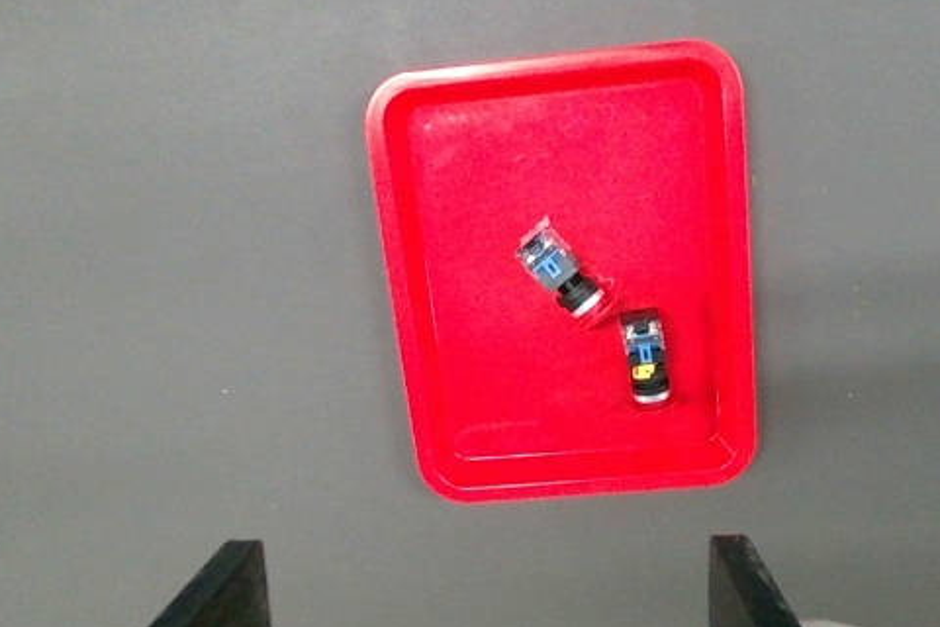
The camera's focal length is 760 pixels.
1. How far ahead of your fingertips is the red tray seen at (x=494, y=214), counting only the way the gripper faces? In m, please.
Estimated 0.423 m.
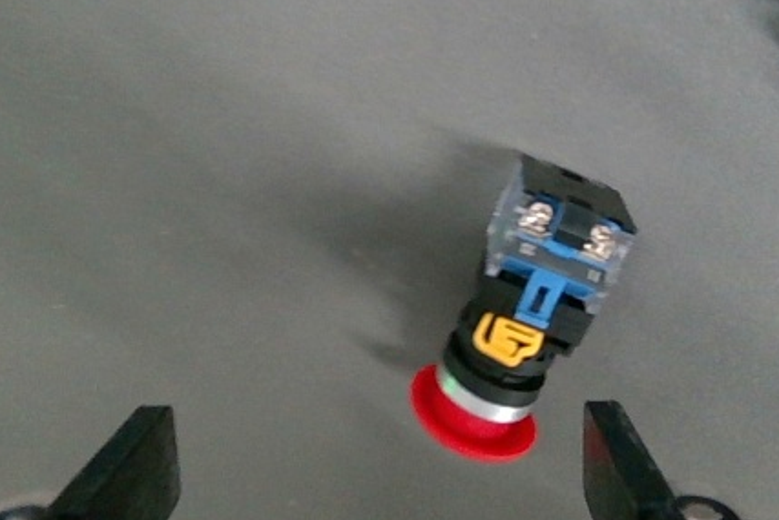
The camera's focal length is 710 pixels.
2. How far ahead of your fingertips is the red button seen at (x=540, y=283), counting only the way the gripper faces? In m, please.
Estimated 0.007 m.
